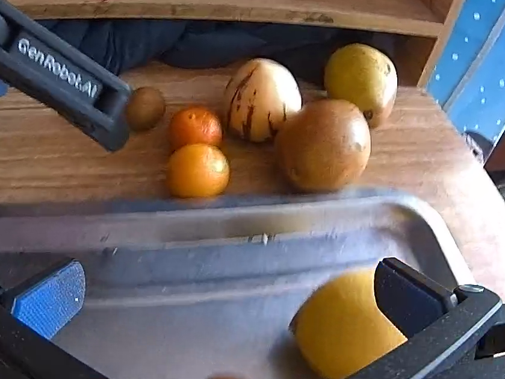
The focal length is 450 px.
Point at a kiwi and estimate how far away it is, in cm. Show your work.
Position in the image: (146, 107)
Edges: (146, 86), (146, 131)
Size in the image = 131 − 86 = 45 px
Real size ≈ 2.9 cm
Depth = focal length × real size ÷ size in the image = 450 × 2.9 ÷ 45 = 29.0 cm
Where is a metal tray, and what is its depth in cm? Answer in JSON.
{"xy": [164, 214], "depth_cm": 23.3}
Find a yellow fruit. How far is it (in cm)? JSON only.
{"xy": [339, 329], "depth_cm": 17.2}
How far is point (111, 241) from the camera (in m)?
0.227
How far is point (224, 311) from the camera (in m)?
0.213
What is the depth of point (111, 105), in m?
0.174
